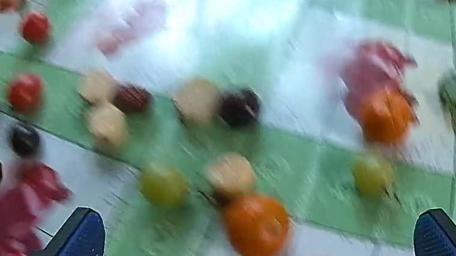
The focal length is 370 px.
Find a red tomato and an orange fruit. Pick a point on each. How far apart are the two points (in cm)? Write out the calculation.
Red tomato: pixel (23, 94), depth: about 24.8 cm
Orange fruit: pixel (254, 219), depth: about 18.6 cm
Offset across the image: about 19.0 cm
Depth offset = 24.8 - 18.6 = 6.2 cm
Straight-line distance = sqrt(offset across the image^2 + depth offset^2) = sqrt(19.0^2 + 6.2^2) = 20.0 cm
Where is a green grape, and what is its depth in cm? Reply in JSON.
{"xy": [371, 173], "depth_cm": 21.2}
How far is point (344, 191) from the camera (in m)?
0.22
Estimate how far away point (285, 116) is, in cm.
25.8
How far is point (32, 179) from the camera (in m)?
0.23
